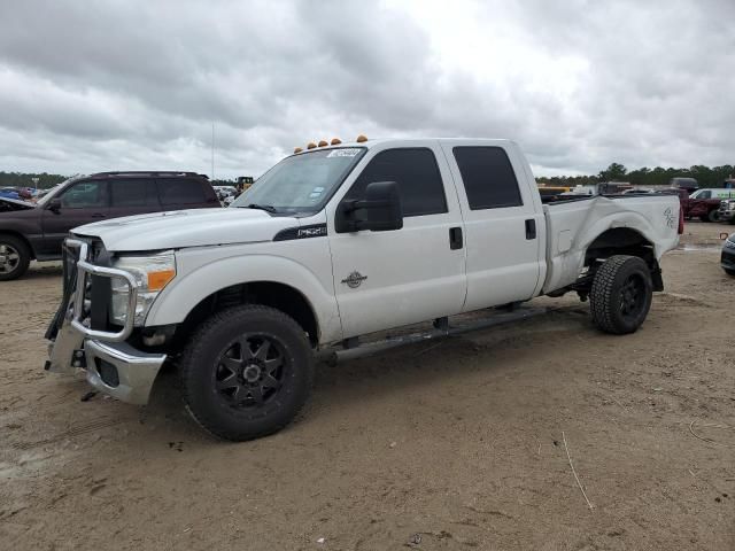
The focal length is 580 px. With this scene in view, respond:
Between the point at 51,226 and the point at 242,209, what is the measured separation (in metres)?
7.40

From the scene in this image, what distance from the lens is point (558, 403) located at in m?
4.13

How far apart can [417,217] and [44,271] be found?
9657mm

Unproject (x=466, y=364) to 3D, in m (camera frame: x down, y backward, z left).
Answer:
(0.78, -5.09, -0.88)

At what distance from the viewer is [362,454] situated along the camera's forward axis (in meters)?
3.43

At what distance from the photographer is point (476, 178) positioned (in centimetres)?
476

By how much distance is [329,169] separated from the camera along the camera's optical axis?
426cm

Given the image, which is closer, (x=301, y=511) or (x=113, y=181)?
(x=301, y=511)

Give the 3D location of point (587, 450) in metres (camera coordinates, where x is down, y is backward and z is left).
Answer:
(1.03, -3.41, -1.30)

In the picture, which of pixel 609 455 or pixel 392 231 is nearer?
pixel 609 455

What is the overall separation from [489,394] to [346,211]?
1.75 meters

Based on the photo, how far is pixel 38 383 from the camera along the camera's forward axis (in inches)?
181

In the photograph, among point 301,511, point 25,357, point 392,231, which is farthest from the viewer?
point 25,357

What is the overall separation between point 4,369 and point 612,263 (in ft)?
18.7

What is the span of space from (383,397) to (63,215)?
8.25 m

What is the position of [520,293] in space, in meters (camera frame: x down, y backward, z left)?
(0.16, -5.03, -1.34)

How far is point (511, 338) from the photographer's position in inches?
232

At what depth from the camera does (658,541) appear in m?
2.55

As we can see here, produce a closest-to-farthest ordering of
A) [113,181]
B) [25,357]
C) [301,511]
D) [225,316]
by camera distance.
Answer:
[301,511], [225,316], [25,357], [113,181]

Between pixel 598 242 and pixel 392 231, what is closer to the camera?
pixel 392 231

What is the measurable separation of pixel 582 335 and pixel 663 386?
59.6 inches

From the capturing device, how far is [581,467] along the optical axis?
321 centimetres

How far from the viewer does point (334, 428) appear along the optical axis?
3789mm
